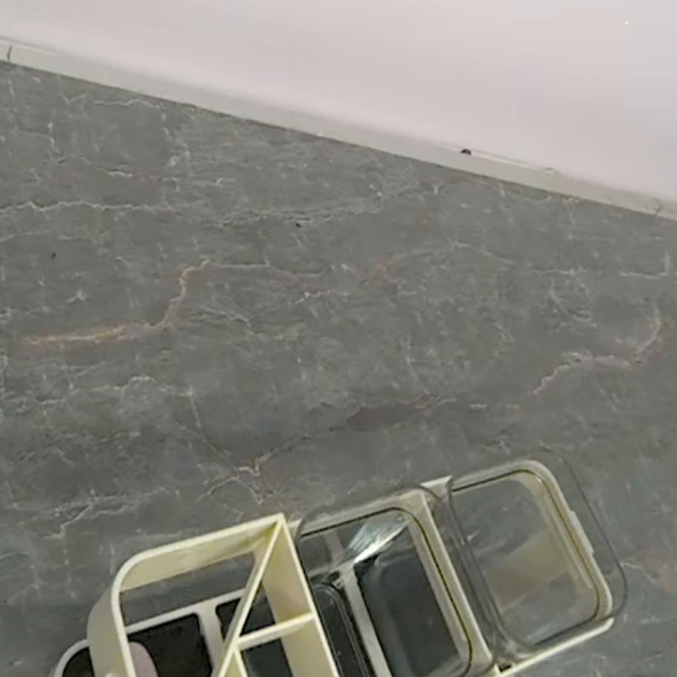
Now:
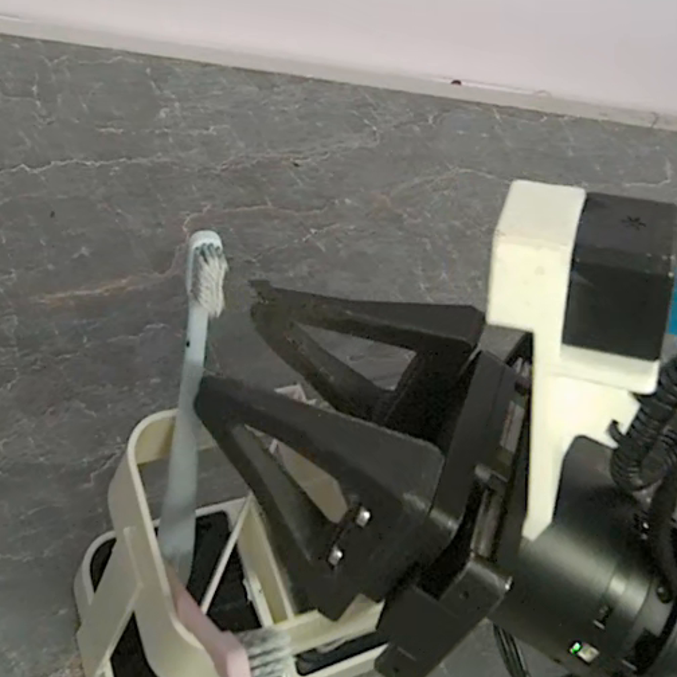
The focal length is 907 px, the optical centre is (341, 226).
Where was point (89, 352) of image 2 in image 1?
[74, 400]
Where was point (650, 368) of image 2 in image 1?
moved
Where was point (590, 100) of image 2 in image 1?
[597, 181]
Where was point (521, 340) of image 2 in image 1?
moved
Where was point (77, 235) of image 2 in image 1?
[75, 279]
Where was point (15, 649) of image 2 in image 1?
out of view
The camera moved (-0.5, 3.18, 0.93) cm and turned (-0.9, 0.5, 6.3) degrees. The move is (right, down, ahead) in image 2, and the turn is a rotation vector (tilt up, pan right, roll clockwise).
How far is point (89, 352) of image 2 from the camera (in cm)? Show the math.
Same point in image 1: (74, 400)
Lens distortion: small, but non-square pixels can throw off triangulation
Depth ~ 45.5 cm
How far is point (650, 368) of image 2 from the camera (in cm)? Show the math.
Same point in image 1: it moved, so can't triangulate
Depth ~ 24.3 cm
